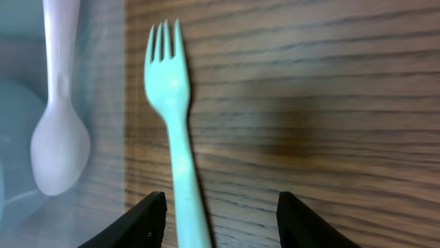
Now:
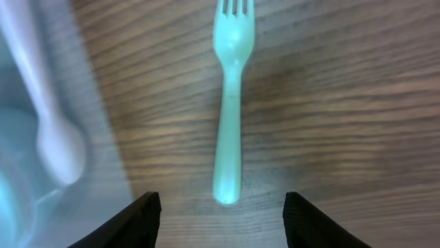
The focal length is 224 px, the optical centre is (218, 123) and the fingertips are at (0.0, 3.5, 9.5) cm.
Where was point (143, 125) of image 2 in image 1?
[164, 145]
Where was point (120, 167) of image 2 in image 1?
[123, 188]
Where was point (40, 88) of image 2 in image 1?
[58, 69]
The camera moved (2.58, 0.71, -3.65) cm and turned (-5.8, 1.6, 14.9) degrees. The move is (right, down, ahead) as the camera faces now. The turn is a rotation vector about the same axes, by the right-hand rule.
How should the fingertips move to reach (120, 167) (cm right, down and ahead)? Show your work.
In image 1: (123, 188)
Lens distortion: small
Without the rotation = (123, 188) rotated by (5.8, -1.6, -14.9) degrees = (135, 187)
Disparity in y = 187 - 167 = 20 px
Pixels from centre = 187 - 123 = 64 px
Depth = (focal length * move down - pixels from centre * move ahead) / disparity = (224 * 0.71 - 64 * (-3.65)) / 20 = (159.04 - (-233.6)) / 20 = 392.64 / 20 = 19.6 cm
Right of the camera = (x - centre x) * depth / focal length = (120 - 218) * 19.6 / 224 = -8.6 cm
Down from the camera = (y - centre y) * depth / focal length = (167 - 123) * 19.6 / 224 = 3.9 cm
From the fingertips = (right, down, depth) - fingertips = (-8.6, 3.9, 19.6) - (0.0, 3.5, 9.5) = (-8.6, 0.4, 10.1) cm
If I closed now, would that point be between the fingertips? no
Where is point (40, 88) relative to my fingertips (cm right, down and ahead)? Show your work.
In image 1: (58, 69)
Lens distortion: small
Without the rotation = (58, 69) rotated by (5.8, -1.6, -14.9) degrees = (33, 89)
Disparity in x = 33 - 40 = -7 px, too small to triangulate
Depth ≈ 18.1 cm
Right of the camera ≈ -14.6 cm
Down from the camera ≈ -2.8 cm
From the fingertips = (right, down, depth) - fingertips = (-14.6, -2.8, 18.1) - (0.0, 3.5, 9.5) = (-14.6, -6.3, 8.6) cm
If I closed now, would that point be between the fingertips? no
